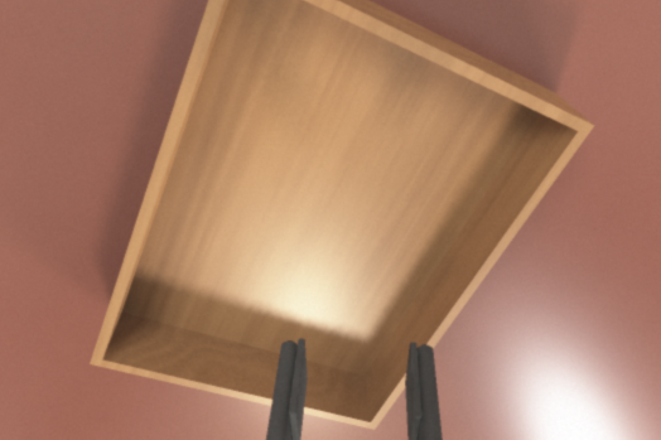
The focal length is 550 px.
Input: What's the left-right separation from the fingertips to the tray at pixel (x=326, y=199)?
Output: Left: 0.4 inches.
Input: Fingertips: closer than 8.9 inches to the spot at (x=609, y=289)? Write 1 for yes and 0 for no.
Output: 1
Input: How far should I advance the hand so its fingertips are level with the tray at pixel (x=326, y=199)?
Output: 2.2 inches.
